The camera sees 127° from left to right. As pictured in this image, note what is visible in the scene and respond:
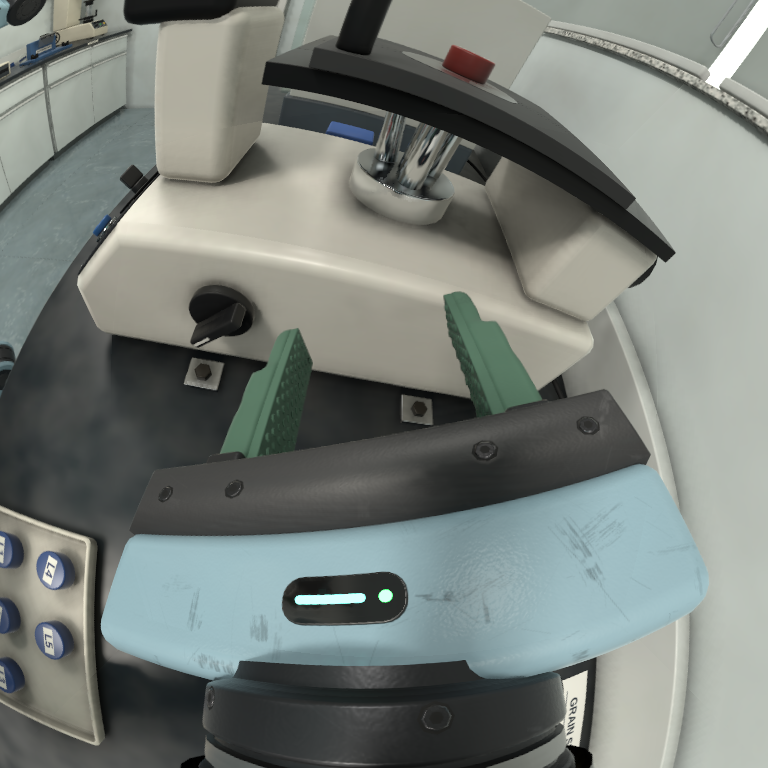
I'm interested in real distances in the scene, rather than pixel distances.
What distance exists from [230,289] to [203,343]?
0.043 m

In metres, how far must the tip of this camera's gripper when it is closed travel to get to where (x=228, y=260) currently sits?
0.110

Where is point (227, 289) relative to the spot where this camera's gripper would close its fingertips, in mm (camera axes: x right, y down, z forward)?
(-96, -37, 51)

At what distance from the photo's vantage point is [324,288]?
0.212 m

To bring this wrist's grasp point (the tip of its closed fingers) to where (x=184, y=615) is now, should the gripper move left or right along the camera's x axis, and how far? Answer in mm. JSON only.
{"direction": "left", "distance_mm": 30}

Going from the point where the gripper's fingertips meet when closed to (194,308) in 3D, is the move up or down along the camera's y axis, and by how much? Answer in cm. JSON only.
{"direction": "up", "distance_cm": 2.7}

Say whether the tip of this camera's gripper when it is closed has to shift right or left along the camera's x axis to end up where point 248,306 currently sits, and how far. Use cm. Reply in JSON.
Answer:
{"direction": "left", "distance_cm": 8.5}

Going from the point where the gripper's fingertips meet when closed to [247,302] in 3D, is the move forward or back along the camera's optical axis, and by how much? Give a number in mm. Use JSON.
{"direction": "forward", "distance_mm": 62}

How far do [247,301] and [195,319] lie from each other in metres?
0.045

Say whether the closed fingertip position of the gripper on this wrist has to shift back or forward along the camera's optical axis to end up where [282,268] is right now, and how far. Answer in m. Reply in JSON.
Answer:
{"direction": "forward", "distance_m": 0.046}

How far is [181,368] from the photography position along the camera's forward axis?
275 mm

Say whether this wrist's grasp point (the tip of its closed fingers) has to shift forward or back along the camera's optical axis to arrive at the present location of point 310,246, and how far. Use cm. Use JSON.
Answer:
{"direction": "forward", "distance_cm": 4.7}

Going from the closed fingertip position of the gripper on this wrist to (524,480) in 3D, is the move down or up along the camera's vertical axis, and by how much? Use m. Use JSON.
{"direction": "down", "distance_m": 0.040}

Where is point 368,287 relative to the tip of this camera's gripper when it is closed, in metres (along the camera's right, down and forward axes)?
(-0.005, -0.037, 0.061)

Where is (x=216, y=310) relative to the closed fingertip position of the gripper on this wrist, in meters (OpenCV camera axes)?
(-0.108, -0.025, 0.061)

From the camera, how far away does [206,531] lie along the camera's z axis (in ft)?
0.190

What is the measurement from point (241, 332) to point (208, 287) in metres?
0.044

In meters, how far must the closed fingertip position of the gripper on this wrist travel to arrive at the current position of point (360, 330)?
0.100

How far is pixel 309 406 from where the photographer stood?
0.989ft

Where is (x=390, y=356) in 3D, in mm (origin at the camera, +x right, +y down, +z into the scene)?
(5, -22, 278)
